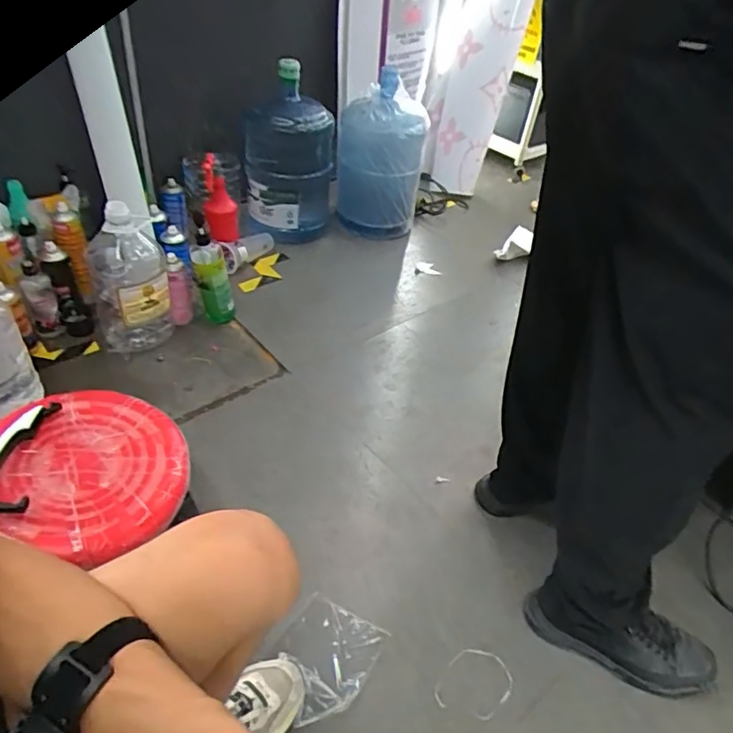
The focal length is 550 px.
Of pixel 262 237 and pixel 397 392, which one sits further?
pixel 262 237

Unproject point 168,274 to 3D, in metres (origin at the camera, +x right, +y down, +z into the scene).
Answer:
(-0.448, -0.208, 1.254)

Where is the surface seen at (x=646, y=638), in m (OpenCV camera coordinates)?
(0.418, 0.406, 0.828)

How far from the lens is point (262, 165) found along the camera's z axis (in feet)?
5.445

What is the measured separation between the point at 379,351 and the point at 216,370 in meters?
0.393

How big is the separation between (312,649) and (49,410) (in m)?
0.553

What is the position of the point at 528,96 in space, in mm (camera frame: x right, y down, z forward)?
(603, -1005, 2069)

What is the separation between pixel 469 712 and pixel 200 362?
0.885 m

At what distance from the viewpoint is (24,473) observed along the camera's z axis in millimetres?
805

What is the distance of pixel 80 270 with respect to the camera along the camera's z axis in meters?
1.263

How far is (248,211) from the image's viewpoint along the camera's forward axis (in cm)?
166.0

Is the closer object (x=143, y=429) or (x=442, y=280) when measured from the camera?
(x=143, y=429)

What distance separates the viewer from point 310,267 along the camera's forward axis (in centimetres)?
160.6

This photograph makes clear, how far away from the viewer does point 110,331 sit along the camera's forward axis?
1.255 meters

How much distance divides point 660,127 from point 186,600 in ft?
2.163

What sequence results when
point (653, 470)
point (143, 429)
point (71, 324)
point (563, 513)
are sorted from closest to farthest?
point (653, 470)
point (563, 513)
point (143, 429)
point (71, 324)

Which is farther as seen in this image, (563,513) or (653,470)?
(563,513)

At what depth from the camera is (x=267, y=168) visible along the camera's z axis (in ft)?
5.446

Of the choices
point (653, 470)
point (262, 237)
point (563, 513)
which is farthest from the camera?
point (262, 237)

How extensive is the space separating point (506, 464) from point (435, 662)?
0.362 m

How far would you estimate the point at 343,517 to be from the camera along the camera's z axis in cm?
103.8

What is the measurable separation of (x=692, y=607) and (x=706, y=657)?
136 millimetres

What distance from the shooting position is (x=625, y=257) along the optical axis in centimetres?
73.2
